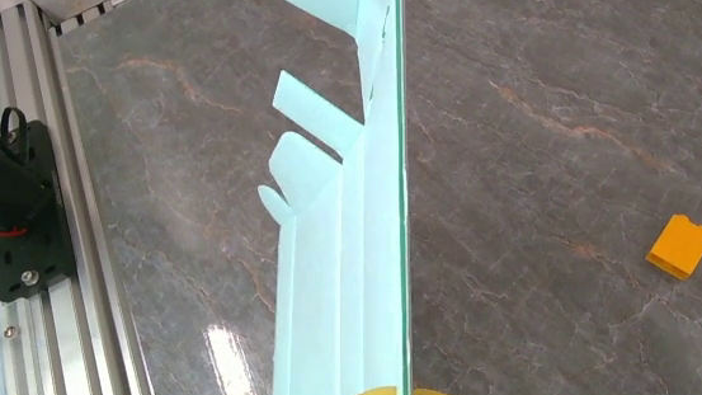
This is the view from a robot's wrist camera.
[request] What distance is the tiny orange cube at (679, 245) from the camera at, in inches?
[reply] The depth is 14.5 in.
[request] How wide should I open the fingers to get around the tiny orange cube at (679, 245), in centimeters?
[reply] About 3.3 cm, judging by the image.
